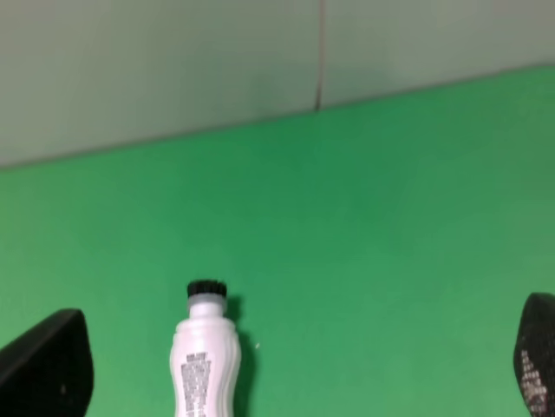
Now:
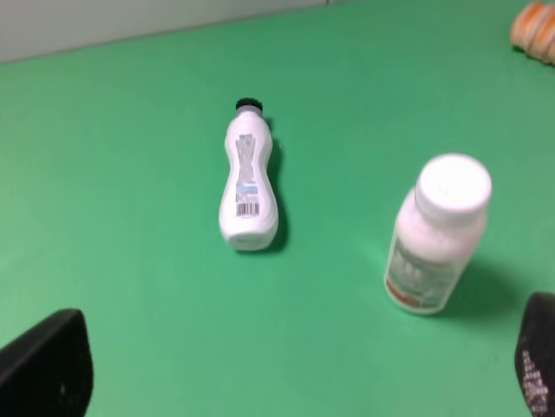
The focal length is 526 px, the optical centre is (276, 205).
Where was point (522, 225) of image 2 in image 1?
out of view
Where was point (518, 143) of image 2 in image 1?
out of view
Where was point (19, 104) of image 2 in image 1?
out of view
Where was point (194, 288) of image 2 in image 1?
out of view
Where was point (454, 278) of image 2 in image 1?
out of view
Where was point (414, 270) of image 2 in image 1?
out of view
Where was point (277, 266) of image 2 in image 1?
out of view
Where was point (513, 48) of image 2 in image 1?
out of view
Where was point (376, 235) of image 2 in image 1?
out of view
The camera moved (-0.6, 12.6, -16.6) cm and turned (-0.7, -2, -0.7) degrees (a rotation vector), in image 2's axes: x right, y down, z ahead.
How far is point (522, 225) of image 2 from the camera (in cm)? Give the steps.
Match in image 1: out of view, so can't triangulate
Depth by eye ≈ 40.8 cm
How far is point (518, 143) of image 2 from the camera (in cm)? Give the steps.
Match in image 1: out of view, so can't triangulate
Depth by eye ≈ 45.4 cm
